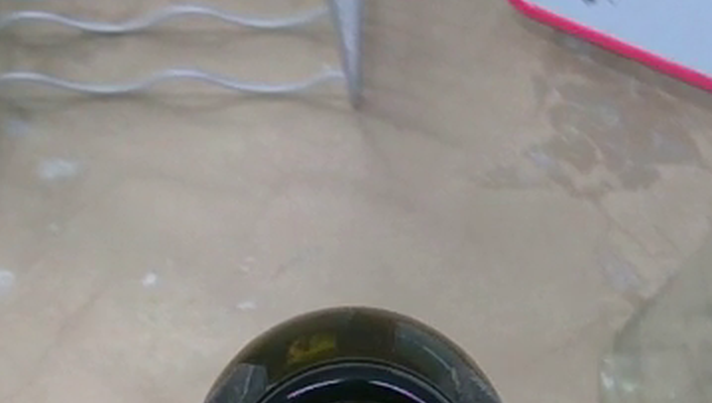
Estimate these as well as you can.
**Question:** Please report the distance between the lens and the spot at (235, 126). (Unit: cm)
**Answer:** 48.6cm

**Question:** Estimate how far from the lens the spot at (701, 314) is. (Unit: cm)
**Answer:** 27.6cm

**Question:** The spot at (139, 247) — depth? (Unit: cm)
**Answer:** 46.5cm

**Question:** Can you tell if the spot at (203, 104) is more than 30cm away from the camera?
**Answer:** yes

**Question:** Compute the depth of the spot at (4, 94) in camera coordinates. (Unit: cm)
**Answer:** 50.5cm

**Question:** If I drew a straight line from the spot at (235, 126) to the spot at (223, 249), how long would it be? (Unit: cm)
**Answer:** 7.2cm

